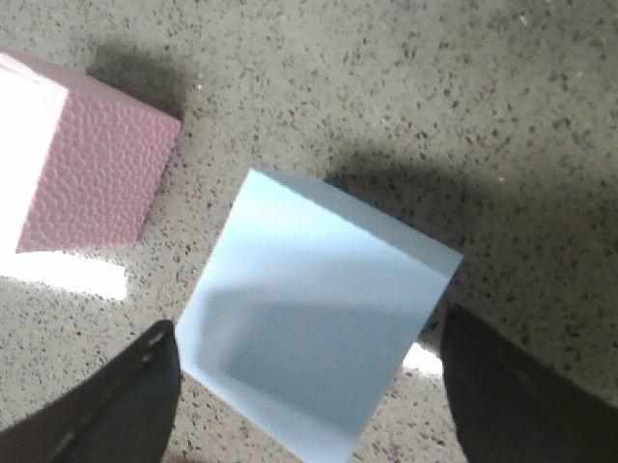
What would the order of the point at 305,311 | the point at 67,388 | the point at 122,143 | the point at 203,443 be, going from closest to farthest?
the point at 305,311 < the point at 122,143 < the point at 203,443 < the point at 67,388

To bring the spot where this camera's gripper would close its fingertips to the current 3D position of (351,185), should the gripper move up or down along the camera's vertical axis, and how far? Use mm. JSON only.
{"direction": "up", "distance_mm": 45}

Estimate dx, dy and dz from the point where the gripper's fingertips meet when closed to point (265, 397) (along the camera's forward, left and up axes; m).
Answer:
(0.008, 0.014, -0.014)

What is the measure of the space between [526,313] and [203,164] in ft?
0.449

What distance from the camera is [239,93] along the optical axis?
7.74 inches

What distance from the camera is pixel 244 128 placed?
0.196 metres

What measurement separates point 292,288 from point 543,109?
0.104m

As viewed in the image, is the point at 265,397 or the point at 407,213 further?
the point at 407,213

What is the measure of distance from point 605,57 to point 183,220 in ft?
0.545

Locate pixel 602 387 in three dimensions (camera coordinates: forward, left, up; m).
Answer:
(0.152, -0.094, -0.053)

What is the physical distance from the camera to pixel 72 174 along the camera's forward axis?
0.547ft

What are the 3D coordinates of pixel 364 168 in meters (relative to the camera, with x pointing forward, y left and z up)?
(0.178, -0.022, 0.020)

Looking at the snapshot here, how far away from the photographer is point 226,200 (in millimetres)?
200

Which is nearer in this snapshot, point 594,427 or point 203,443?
point 594,427

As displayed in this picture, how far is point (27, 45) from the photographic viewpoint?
9.38 inches

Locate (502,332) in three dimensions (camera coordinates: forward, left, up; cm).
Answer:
(16.2, -6.7, -3.8)

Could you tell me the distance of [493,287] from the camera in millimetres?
163

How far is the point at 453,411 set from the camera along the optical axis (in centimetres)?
11.0

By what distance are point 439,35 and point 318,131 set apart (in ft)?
0.179

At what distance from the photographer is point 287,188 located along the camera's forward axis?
12.3cm

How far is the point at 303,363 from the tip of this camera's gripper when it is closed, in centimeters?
0.7

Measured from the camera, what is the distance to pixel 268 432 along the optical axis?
12.4 cm

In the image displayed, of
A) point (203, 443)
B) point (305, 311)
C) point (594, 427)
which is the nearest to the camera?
point (594, 427)

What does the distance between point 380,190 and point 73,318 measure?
0.529 feet

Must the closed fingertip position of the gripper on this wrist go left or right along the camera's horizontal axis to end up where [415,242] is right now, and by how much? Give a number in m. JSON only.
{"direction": "right", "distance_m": 0.028}

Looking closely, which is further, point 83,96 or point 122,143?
point 122,143
